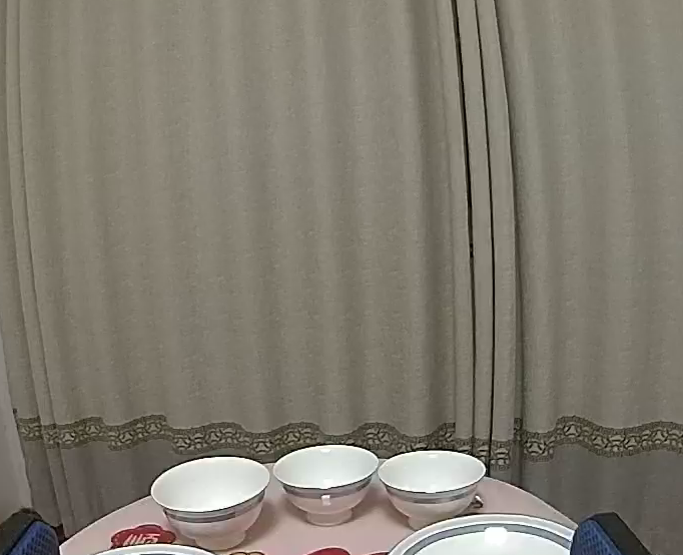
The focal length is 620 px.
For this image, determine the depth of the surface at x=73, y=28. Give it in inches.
The depth is 60.4 inches.
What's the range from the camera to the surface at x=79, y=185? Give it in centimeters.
The camera is 159.4 centimeters from the surface at x=79, y=185.
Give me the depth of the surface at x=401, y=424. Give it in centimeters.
That's 150.7 centimeters.
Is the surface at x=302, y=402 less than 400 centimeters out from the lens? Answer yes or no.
Yes.
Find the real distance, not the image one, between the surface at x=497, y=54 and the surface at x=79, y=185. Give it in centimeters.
Straight line: 113.1 centimeters.
